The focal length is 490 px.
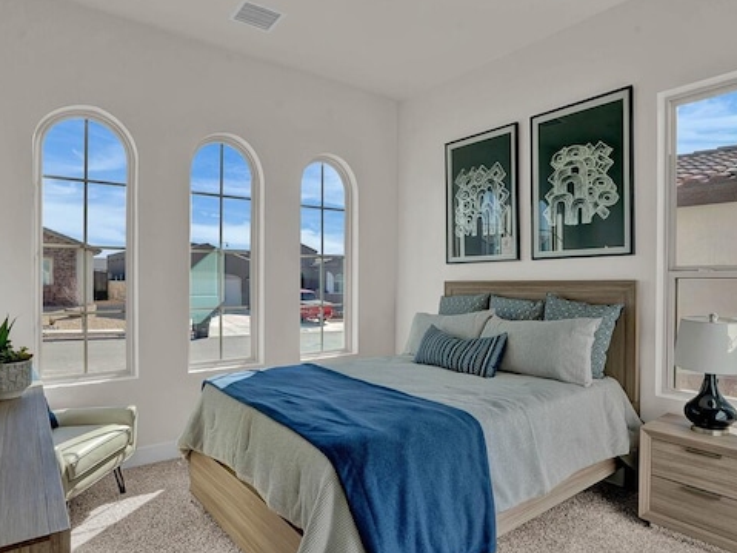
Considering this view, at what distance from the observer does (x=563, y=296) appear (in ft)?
10.7

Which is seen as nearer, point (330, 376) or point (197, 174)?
point (330, 376)

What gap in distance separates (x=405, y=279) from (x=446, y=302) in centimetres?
82

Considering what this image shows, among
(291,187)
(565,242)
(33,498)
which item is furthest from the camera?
(291,187)

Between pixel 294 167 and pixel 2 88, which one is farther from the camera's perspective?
pixel 294 167

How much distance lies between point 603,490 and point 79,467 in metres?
2.88

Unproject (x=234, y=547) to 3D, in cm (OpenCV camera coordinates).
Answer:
(-62, 128, 234)

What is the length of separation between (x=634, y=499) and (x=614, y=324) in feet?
3.35

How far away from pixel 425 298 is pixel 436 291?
0.48ft

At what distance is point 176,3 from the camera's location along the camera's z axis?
3.19 meters

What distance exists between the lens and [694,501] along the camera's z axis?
227 centimetres

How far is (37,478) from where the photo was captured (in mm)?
1256

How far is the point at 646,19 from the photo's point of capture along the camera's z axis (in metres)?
2.89

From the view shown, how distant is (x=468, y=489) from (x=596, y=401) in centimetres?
110

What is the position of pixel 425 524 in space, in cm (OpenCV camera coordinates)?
(21, 92, 179)

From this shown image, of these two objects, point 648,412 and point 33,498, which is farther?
point 648,412

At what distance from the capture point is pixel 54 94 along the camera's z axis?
3194 millimetres

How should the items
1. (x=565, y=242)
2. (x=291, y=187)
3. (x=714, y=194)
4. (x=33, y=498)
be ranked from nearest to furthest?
(x=33, y=498), (x=714, y=194), (x=565, y=242), (x=291, y=187)

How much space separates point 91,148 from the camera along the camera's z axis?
3.44 metres

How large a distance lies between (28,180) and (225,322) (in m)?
1.55

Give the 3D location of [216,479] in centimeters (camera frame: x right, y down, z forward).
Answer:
(-77, 104, 255)

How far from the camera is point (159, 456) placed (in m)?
3.50

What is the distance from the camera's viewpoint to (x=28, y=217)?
3.13m
